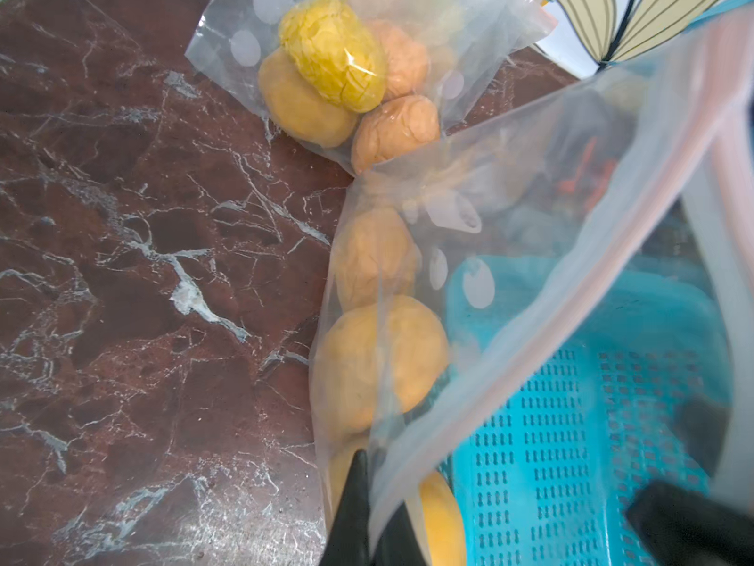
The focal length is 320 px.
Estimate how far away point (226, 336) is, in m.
0.255
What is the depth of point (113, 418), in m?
0.224
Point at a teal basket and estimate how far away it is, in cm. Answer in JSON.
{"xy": [548, 472], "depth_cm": 30.7}
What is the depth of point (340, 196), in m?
0.310
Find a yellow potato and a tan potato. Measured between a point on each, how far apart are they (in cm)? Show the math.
Yellow potato: pixel (328, 42), depth ~ 21.5 cm
Tan potato: pixel (400, 126), depth ~ 25.5 cm
Gap in the image plane ~ 6.4 cm
Depth gap = 25.5 - 21.5 = 4.0 cm
Distance = sqrt(gap in the image plane**2 + depth gap**2) = sqrt(6.4**2 + 4.0**2) = 7.5 cm
